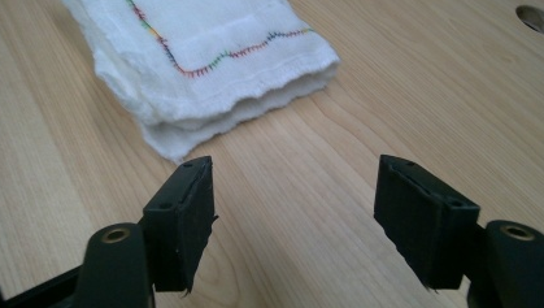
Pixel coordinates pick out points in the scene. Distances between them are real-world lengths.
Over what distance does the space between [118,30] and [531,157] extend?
288 mm

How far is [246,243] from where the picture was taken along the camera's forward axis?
0.141 meters

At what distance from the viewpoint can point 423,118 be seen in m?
0.201

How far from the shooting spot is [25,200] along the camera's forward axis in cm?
13.3

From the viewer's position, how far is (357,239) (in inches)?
5.93

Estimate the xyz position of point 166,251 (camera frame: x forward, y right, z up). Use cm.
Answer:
(6.9, -2.6, -2.4)

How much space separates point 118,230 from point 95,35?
0.152 meters

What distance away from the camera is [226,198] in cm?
15.0

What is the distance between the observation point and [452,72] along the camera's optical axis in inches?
9.12

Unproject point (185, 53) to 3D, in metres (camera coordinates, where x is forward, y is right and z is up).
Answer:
(0.171, -0.053, 0.061)

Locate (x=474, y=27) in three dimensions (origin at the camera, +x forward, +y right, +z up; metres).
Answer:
(0.269, 0.194, 0.121)

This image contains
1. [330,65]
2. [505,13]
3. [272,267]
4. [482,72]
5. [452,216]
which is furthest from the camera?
[505,13]

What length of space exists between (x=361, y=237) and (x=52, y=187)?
16.1 centimetres

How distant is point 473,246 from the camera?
0.070 meters

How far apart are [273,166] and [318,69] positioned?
0.234 ft

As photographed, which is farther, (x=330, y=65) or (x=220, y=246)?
(x=330, y=65)

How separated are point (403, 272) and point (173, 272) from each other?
125 millimetres

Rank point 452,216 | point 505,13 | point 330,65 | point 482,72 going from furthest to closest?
point 505,13, point 482,72, point 330,65, point 452,216

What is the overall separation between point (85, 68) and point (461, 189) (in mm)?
249

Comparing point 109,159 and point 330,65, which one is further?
point 330,65

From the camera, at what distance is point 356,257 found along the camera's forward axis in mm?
146

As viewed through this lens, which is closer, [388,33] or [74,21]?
[74,21]

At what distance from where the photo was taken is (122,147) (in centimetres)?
15.5
